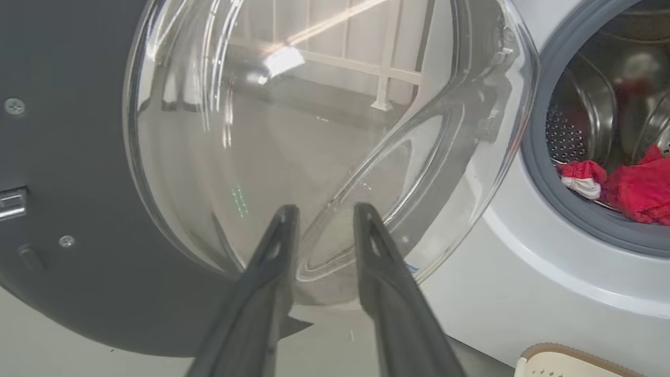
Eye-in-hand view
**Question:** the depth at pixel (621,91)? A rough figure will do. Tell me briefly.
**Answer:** Estimated at 67cm.

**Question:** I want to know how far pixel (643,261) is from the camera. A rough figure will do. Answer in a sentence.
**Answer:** I'd estimate 44cm.

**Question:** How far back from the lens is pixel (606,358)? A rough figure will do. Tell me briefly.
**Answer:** 50cm from the camera.

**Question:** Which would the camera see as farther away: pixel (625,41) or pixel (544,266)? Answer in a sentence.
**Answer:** Pixel (625,41) lies farther out.

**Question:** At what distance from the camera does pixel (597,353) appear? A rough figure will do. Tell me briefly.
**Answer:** Approximately 51cm.

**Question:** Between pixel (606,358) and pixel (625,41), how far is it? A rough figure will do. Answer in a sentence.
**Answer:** They're about 56cm apart.

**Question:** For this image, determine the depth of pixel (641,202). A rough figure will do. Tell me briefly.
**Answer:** Somewhere near 47cm.

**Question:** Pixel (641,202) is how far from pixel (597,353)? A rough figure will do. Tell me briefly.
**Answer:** Best guess: 23cm.

